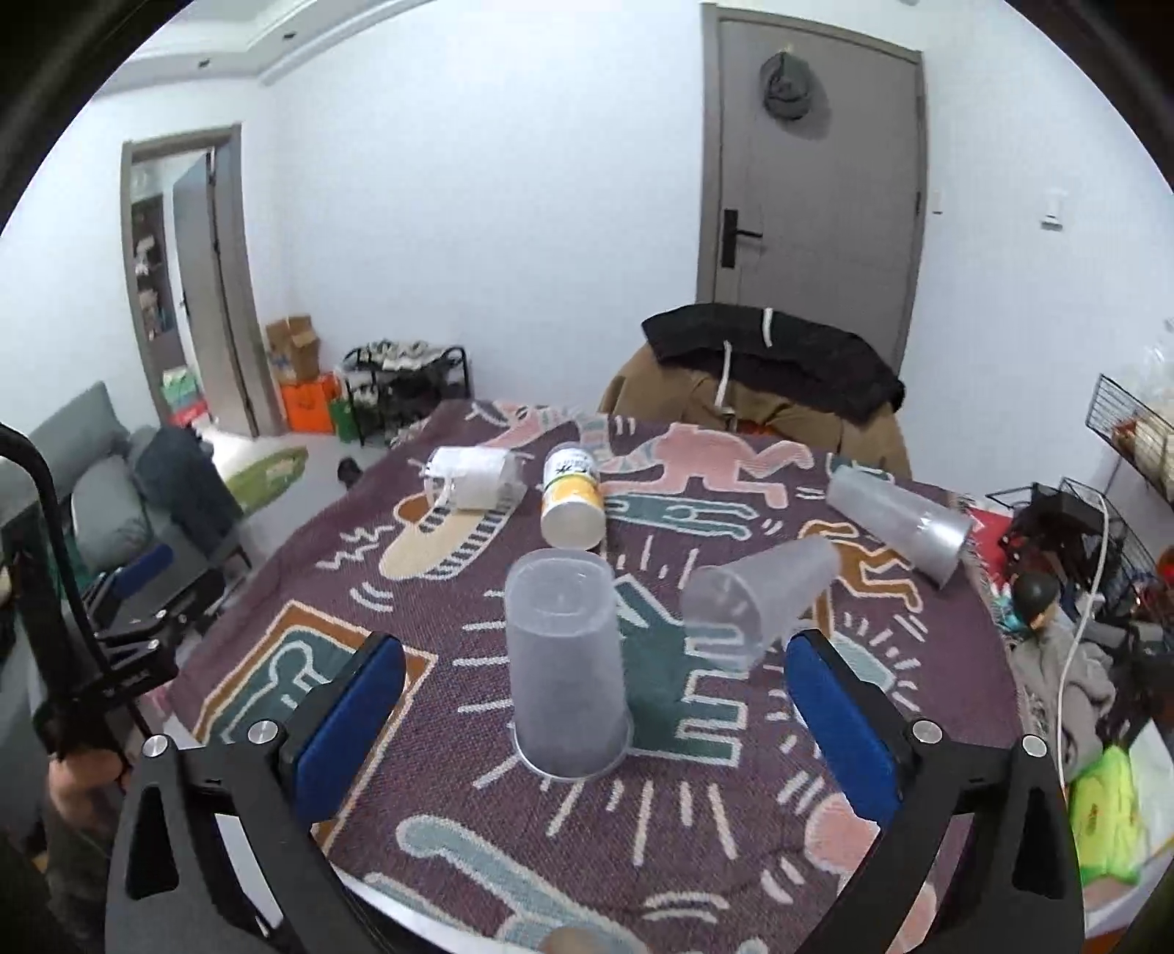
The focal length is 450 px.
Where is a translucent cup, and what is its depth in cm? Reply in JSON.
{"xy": [572, 723], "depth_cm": 23.5}
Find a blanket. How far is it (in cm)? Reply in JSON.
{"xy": [723, 836], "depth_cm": 22.8}
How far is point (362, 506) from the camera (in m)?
0.49
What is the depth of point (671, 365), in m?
0.79
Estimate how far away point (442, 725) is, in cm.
29.5
